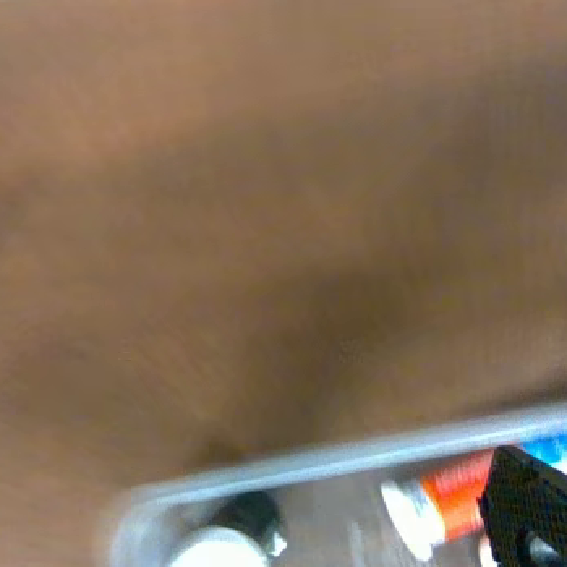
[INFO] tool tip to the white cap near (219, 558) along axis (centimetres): 5
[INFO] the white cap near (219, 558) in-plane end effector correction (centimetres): left: 0, down: 9
